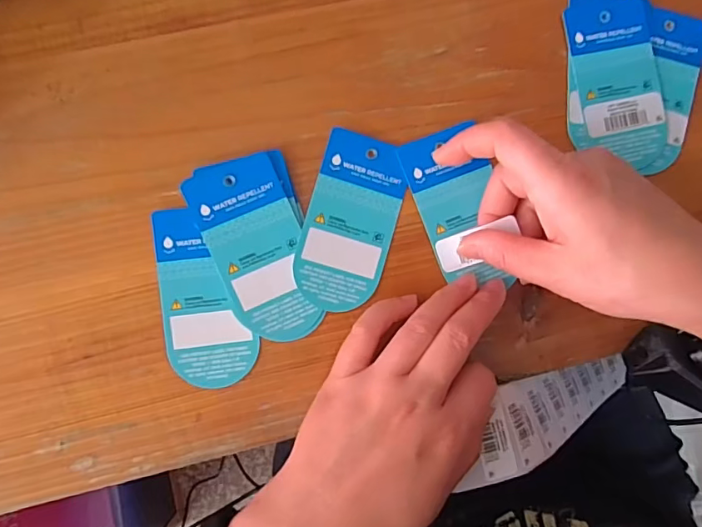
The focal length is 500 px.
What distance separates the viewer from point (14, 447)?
0.863 feet

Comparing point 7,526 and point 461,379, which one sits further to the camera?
point 7,526

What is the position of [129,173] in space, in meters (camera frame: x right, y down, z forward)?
(-0.113, -0.046, 0.263)

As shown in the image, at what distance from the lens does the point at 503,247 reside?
237 mm

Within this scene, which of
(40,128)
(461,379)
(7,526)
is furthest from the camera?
(7,526)

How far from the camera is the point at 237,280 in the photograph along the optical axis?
25.9cm

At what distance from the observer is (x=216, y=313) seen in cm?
26.2

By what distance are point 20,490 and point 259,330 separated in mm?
147

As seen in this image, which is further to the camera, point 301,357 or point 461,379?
point 301,357

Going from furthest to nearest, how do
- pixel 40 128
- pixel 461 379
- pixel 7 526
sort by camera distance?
pixel 7 526, pixel 40 128, pixel 461 379

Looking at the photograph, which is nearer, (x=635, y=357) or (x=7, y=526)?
(x=635, y=357)

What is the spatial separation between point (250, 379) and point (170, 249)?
79mm

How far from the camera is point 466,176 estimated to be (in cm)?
26.5

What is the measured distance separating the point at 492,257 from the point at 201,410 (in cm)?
17.1

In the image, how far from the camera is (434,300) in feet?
0.81

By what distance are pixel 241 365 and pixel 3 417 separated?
120 mm

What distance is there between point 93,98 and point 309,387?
7.33 inches

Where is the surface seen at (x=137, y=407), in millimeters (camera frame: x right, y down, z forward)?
(-110, 75, 265)

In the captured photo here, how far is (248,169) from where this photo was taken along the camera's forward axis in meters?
0.26

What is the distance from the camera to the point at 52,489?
26.6 centimetres

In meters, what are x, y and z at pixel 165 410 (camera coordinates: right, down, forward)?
(-0.096, 0.076, 0.265)

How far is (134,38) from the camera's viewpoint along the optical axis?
0.869 feet

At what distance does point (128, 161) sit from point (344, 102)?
0.379ft
